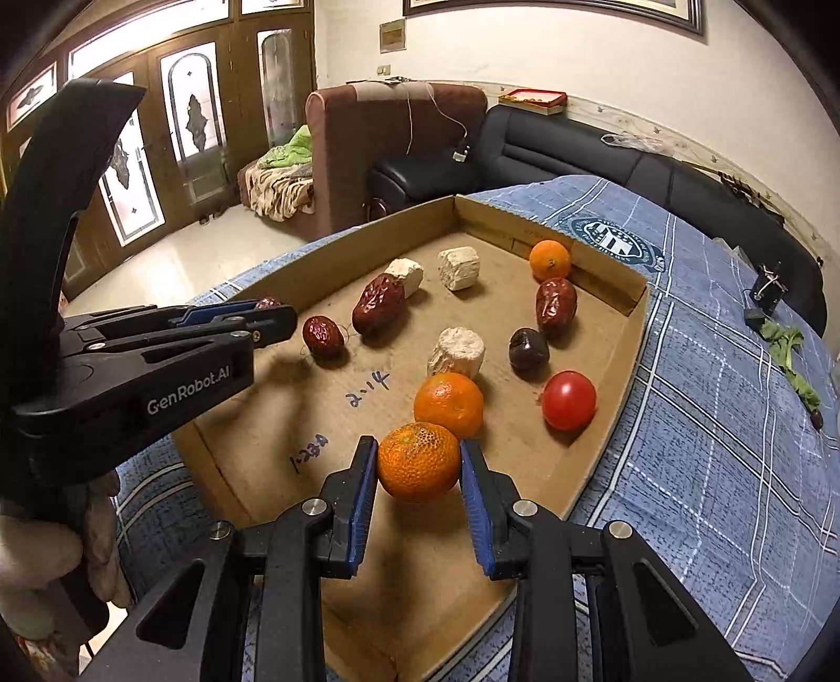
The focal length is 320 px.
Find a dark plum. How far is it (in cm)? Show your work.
Position in the image: (529, 349)
Edge pixels: (519, 329), (535, 372)
Span in pixels = sqrt((535 - 519)^2 + (372 - 329)^2) = 46 px
Actual span: about 2.7 cm
Depth = focal length * actual span / span in pixels = 320 * 2.7 / 46 = 18.8 cm
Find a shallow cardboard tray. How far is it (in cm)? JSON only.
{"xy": [585, 453], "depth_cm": 12.4}
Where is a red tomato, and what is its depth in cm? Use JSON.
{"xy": [569, 400], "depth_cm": 14.5}
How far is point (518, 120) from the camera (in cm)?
114.0
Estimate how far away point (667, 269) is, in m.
0.295
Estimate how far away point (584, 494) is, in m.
0.137
